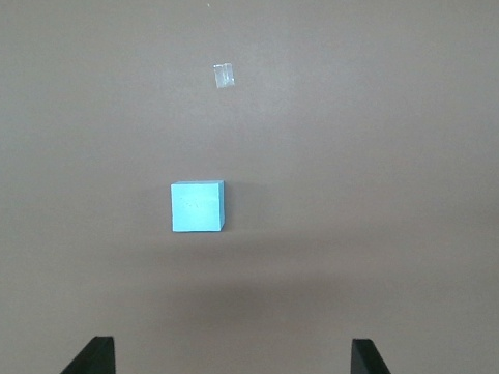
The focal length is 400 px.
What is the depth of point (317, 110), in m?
0.541
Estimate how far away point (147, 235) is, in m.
0.564
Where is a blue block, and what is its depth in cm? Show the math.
Pixel: (198, 201)
Endpoints: (172, 207), (223, 205)
Size in pixels = sqrt((223 - 172)**2 + (207 - 205)**2) = 51 px
Physical size ~ 6.4 cm
Depth = focal length * physical size / size in pixels = 400 * 6.4 / 51 = 50.2 cm
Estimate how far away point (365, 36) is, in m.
0.527
